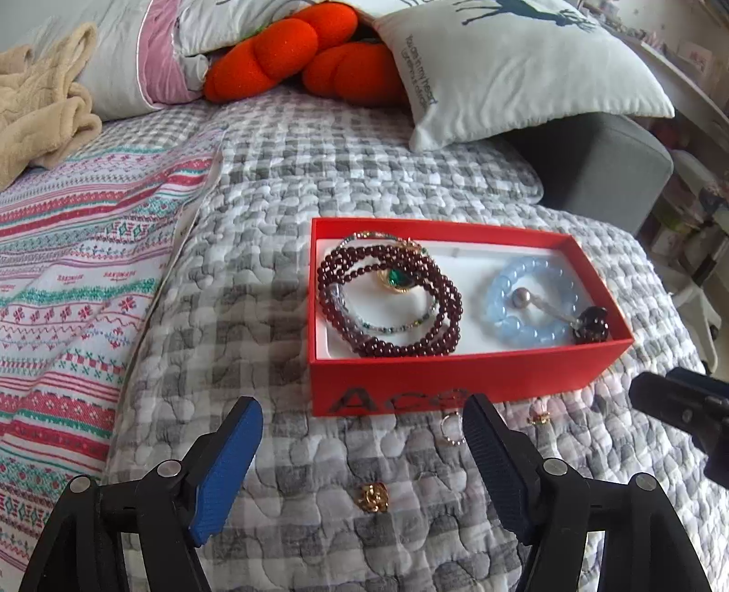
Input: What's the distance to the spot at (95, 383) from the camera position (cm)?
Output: Roughly 19.5 centimetres.
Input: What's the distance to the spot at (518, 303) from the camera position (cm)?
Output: Roughly 17.9 centimetres.
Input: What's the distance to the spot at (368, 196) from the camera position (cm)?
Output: Roughly 29.9 centimetres.
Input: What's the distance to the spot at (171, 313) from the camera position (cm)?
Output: Roughly 20.5 centimetres.
